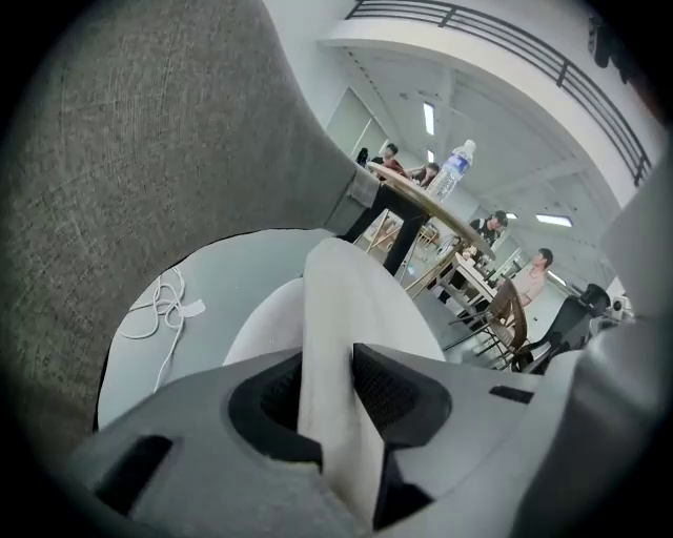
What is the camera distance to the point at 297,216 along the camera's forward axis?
191 mm

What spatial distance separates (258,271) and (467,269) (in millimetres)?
1775

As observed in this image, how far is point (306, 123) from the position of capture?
0.409 feet

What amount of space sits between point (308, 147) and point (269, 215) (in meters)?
0.085

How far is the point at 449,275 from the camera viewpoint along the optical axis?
1507 mm

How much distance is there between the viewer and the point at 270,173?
0.435ft

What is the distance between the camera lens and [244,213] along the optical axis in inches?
5.35

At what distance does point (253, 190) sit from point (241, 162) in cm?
2.9

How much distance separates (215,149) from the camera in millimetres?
82

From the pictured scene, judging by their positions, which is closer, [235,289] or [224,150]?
[224,150]

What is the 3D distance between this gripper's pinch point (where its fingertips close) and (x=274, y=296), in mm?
148

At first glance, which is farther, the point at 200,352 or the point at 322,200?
the point at 200,352

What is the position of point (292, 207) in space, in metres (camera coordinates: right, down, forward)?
(-0.053, -0.073, 0.177)

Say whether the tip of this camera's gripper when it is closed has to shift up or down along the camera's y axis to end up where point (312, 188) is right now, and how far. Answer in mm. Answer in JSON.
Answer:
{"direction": "up", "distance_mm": 150}

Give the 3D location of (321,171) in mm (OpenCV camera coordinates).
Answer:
(-19, -114, 168)

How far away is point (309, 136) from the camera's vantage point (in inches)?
5.31

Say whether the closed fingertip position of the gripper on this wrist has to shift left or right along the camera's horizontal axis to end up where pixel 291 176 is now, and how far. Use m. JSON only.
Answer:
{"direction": "left", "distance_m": 0.056}

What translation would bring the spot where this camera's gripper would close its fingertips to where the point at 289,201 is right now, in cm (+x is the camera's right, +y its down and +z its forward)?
(-6.2, -13.1, 5.8)

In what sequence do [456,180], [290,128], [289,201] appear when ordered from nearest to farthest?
[290,128], [289,201], [456,180]

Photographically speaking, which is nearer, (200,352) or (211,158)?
(211,158)

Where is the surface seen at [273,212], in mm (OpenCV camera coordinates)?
(-71, -63, 164)

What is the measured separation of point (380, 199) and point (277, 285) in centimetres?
64.7

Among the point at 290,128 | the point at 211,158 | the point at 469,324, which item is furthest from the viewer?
the point at 469,324

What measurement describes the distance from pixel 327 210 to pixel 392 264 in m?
0.179

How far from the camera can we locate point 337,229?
250mm

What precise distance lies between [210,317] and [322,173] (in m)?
0.613

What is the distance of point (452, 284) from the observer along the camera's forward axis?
1699 millimetres
